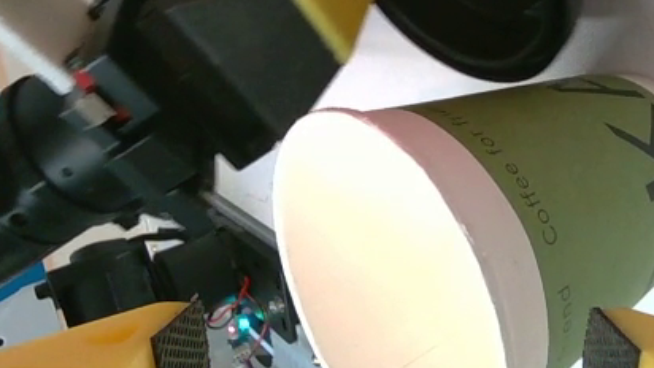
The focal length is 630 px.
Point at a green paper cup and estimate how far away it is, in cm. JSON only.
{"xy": [581, 207], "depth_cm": 13.6}
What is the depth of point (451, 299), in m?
0.189
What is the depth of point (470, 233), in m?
0.115
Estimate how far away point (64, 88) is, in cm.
18.4
